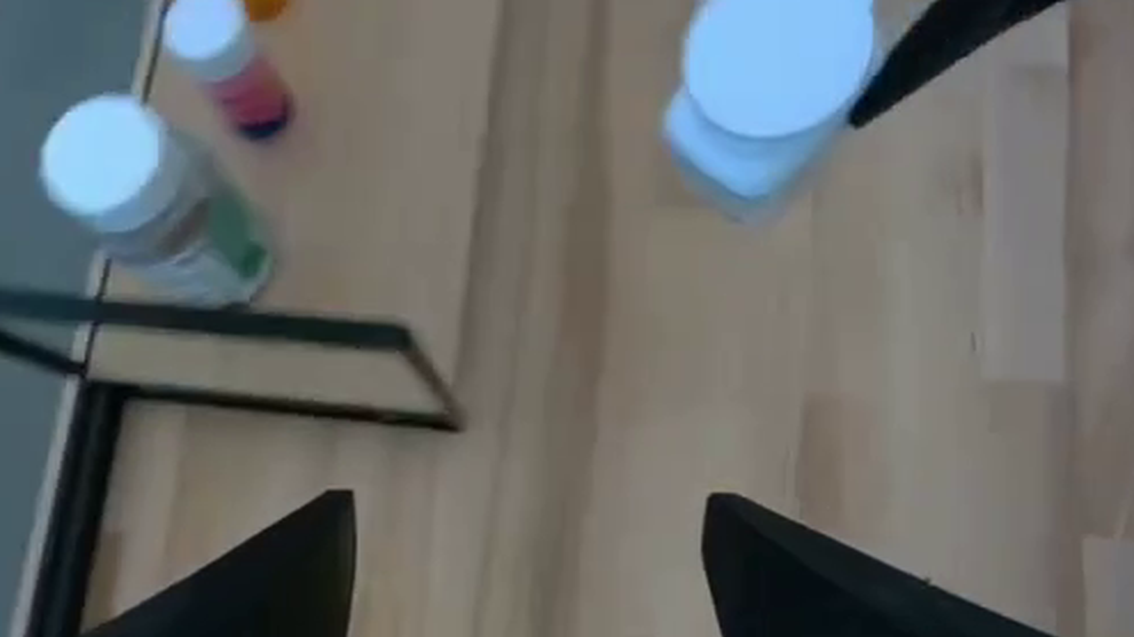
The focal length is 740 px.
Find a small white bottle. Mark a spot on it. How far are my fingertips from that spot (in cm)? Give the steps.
Where the fingertips would meet: pixel (543, 533), depth: about 11.0 cm
Small white bottle: pixel (782, 51), depth: about 16.0 cm
Ahead = object depth - fingertip depth = 16.0 - 11.0 = 5.0 cm
Right of the fingertips: about 5.7 cm
Down from the fingertips: about -9.6 cm
Straight-line distance = sqrt(ahead^2 + right^2 + down^2) = sqrt(5.0^2 + 5.7^2 + (-9.6)^2) = 12.2 cm
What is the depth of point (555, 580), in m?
0.396
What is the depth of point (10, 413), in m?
1.341
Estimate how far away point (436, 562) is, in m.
0.403
